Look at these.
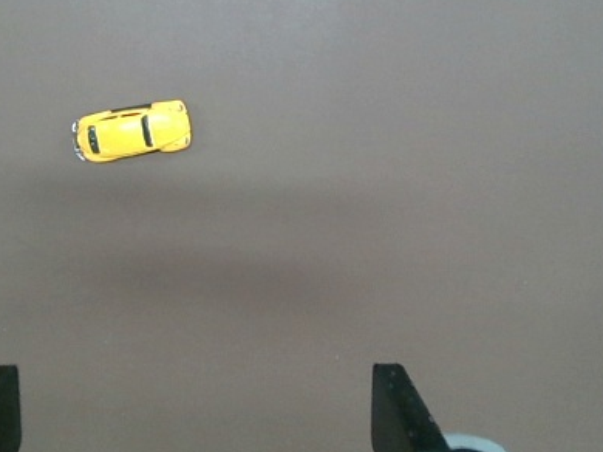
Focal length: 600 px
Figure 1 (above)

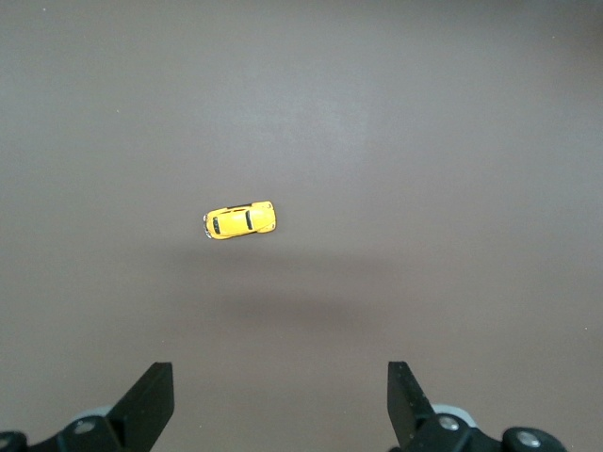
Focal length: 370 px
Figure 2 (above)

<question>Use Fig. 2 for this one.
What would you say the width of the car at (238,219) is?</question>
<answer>1.7 inches</answer>
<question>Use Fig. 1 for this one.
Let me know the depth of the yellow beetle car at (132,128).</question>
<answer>21.2 inches</answer>
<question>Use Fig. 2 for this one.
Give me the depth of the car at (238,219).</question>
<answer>21.2 inches</answer>
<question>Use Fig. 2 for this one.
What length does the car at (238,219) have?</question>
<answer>4.2 inches</answer>
